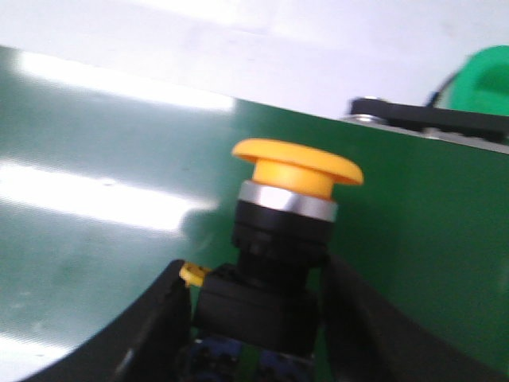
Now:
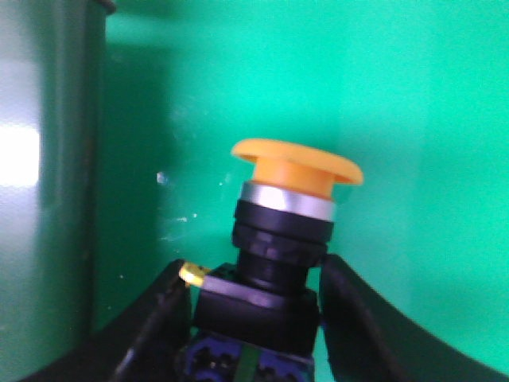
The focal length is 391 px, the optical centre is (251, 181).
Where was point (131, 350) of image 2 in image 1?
on the gripper
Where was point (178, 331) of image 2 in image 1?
on the gripper
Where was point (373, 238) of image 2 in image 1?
out of view
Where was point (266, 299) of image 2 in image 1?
moved
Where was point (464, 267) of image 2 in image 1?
out of view
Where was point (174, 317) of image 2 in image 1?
on the gripper
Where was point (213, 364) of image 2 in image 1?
moved
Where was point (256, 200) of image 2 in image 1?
moved
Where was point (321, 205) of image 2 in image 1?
moved
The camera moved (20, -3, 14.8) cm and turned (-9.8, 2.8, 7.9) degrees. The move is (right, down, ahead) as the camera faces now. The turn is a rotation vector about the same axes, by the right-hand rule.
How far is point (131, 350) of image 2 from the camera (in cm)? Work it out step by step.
Match in image 1: it moves with the camera, so can't triangulate
Depth ≈ 7.1 cm
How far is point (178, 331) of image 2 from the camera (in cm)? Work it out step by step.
Match in image 1: it moves with the camera, so can't triangulate
Depth ≈ 7.7 cm
